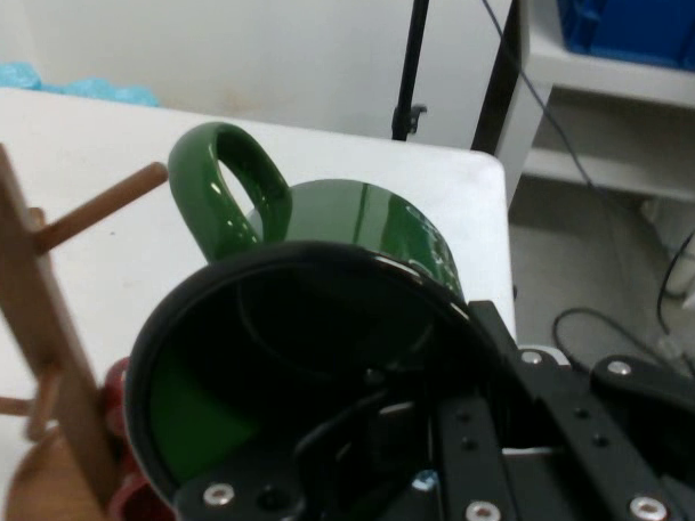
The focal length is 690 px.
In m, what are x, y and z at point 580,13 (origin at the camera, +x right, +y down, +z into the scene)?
(0.345, -0.368, 1.031)

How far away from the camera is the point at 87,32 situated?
1.102 m

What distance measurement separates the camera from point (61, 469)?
0.481m

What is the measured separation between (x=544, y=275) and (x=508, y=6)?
1.824 feet

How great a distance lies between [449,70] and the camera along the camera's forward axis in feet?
3.642

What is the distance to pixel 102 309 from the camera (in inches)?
23.11

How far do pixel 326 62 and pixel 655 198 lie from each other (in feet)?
2.494

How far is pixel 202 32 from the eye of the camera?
1.098 m

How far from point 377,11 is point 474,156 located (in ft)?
1.353

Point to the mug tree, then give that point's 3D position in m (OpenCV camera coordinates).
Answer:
(38, 319), at (-0.135, 0.026, 0.304)

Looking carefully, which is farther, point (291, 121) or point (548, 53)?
point (291, 121)

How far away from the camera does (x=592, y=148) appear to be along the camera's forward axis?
1294 millimetres

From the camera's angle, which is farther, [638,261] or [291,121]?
[638,261]

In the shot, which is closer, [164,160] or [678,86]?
[164,160]

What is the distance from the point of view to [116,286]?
1.981 feet

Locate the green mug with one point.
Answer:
[330, 319]

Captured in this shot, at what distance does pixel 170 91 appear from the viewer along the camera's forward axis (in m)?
1.187

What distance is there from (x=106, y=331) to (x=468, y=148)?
823 millimetres

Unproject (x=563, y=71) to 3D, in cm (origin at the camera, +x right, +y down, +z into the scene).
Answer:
(33.7, -29.7, 108.5)
